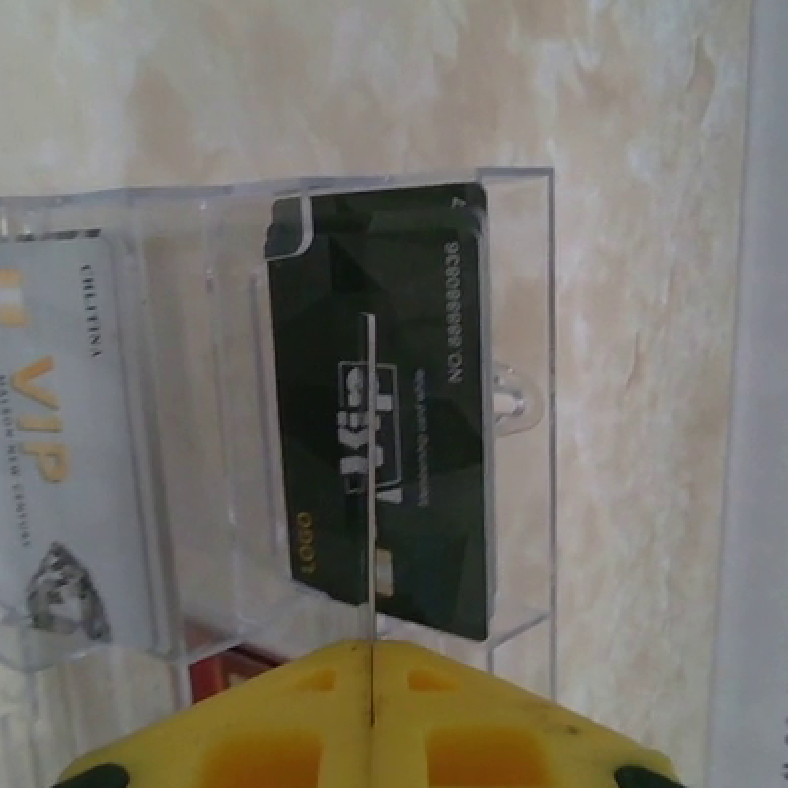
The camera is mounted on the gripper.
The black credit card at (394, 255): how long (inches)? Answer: about 4 in
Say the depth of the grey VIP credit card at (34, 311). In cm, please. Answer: about 15 cm
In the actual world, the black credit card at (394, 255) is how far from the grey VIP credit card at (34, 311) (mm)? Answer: about 72 mm
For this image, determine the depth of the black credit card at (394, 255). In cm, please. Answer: about 15 cm
